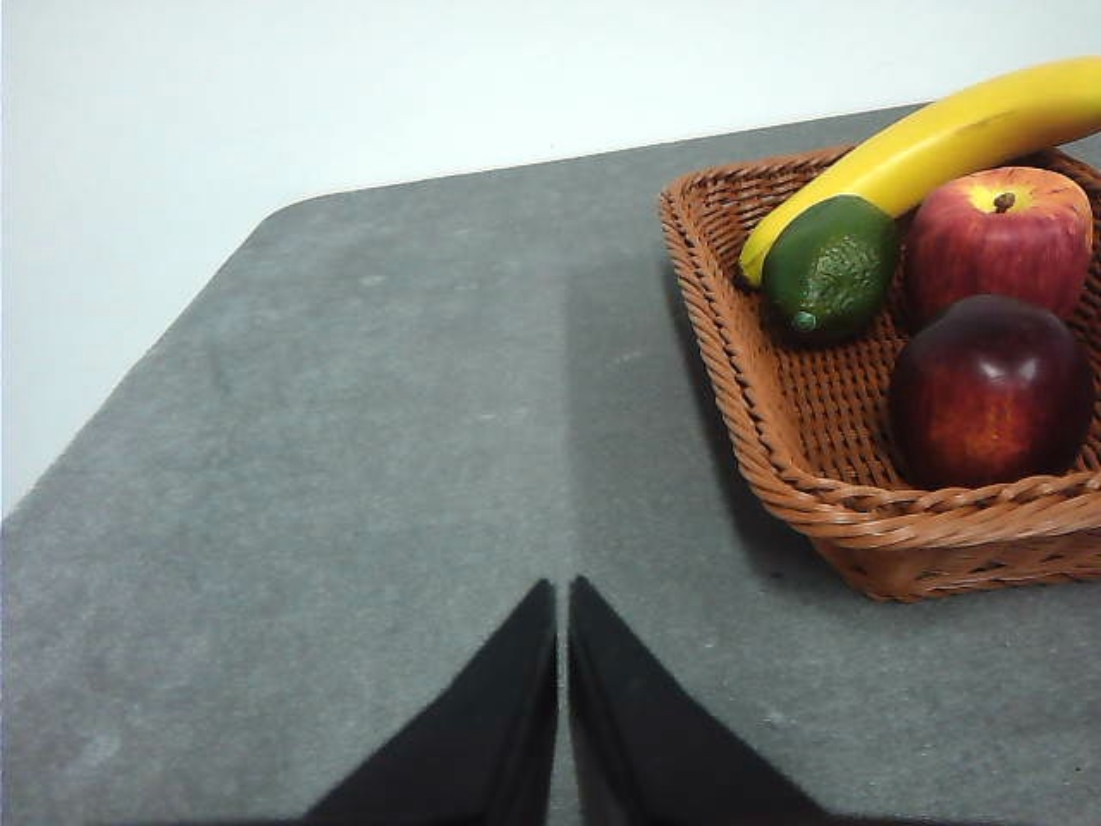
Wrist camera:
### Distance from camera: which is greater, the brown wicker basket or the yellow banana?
The yellow banana

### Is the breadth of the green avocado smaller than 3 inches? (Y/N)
Y

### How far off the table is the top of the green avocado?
2.6 inches

